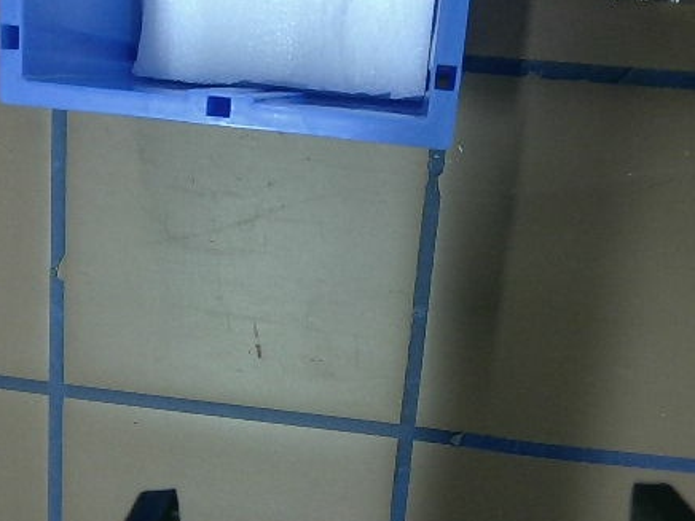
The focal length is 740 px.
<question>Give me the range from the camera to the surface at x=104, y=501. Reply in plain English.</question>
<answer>Roughly 0.518 metres from the viewpoint.</answer>
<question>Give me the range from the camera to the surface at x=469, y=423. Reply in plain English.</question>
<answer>Roughly 0.479 metres from the viewpoint.</answer>
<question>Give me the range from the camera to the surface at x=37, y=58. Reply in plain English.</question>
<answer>Roughly 0.330 metres from the viewpoint.</answer>
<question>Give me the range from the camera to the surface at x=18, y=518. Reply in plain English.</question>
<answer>Roughly 0.528 metres from the viewpoint.</answer>
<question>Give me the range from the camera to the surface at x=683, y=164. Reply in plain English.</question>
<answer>Roughly 0.431 metres from the viewpoint.</answer>
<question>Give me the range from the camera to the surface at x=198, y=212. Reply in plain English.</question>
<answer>Roughly 0.464 metres from the viewpoint.</answer>
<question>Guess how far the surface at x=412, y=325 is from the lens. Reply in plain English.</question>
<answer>Approximately 0.468 metres.</answer>
